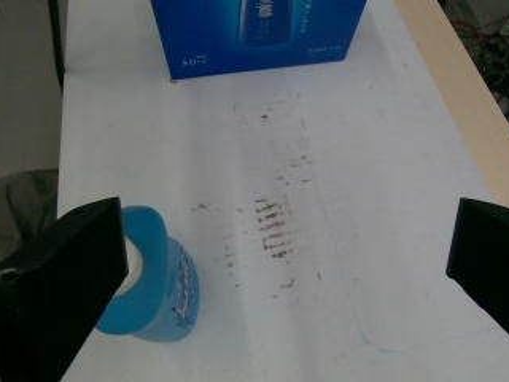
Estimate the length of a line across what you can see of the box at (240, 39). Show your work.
Physical size ≈ 24.4 cm
Endpoints: (161, 39), (350, 39)
Size in pixels = 350 − 161 = 189 px
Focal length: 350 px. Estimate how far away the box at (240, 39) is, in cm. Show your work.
Depth = focal length × physical size ÷ size in pixels = 350 × 24.4 ÷ 189 = 45.2 cm
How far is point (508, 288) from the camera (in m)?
0.08
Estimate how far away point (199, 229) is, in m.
0.39
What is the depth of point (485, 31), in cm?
145.9
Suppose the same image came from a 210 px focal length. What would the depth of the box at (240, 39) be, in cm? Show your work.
Depth = focal length × physical size ÷ size in pixels = 210 × 24.4 ÷ 189 = 27.1 cm
